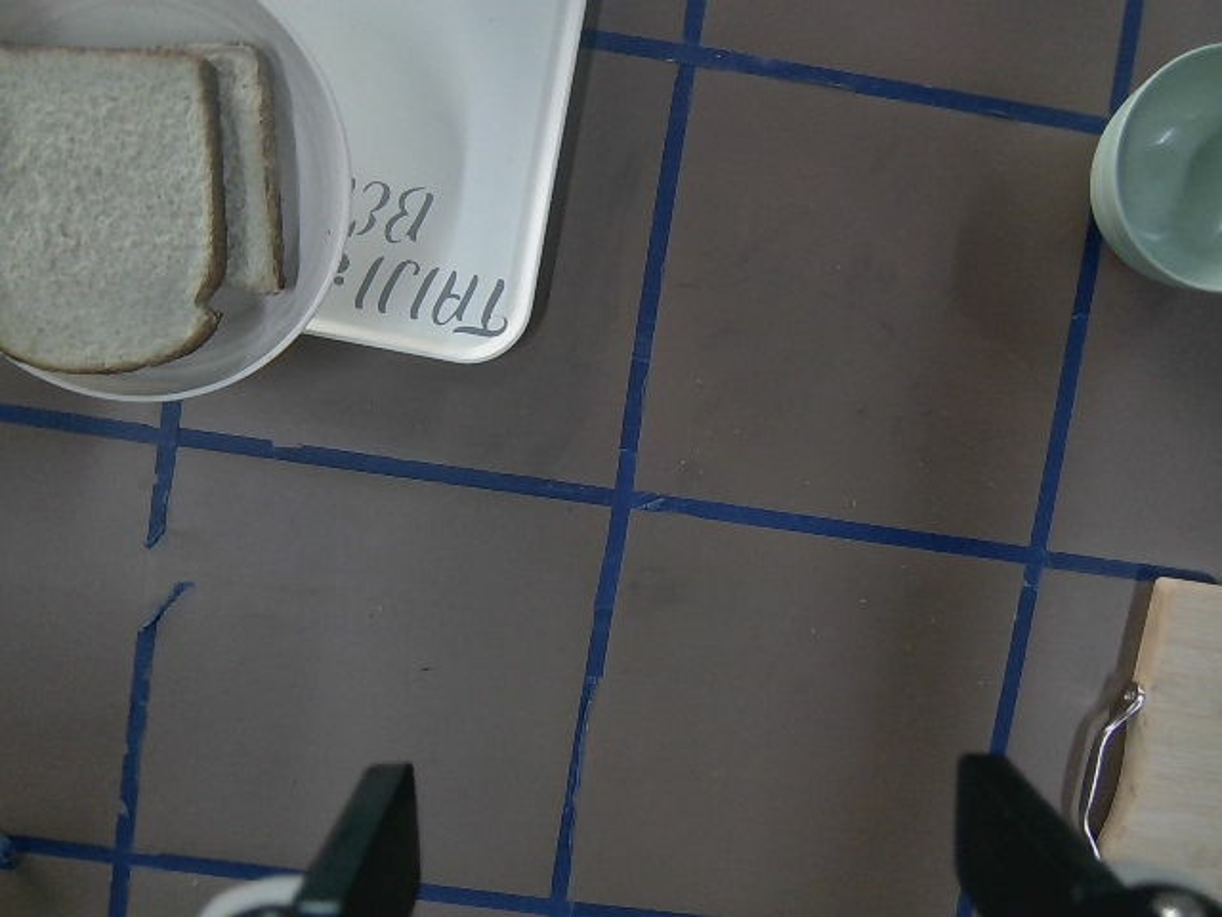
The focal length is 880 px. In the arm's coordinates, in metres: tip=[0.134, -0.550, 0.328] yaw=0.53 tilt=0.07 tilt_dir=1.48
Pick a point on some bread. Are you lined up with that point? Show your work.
Bread: pixel (111, 190)
Going straight down, the gripper lands at: (614, 543)
Offset right in the image ≈ -0.208 m
Offset up in the image ≈ 0.166 m
Image right, in the arm's axes = (cos(yaw), sin(yaw)) = (cos(0.53), sin(0.53)) = (0.863, 0.506)
Image up, in the arm's axes = (-sin(yaw), cos(yaw)) = (-0.506, 0.863)
Move = offset right * image right + offset up * image up = -0.208 * (0.863, 0.506) + 0.166 * (-0.506, 0.863) = (-0.264, 0.038) m
Target = tip + move = (0.134, -0.550) + (-0.264, 0.038) = (-0.130, -0.512) m
Length of the move = sqrt((-0.264)^2 + 0.038^2) = 0.267 m
Lined up (within 0.02 m)? 0.267 >= 0.02, so no
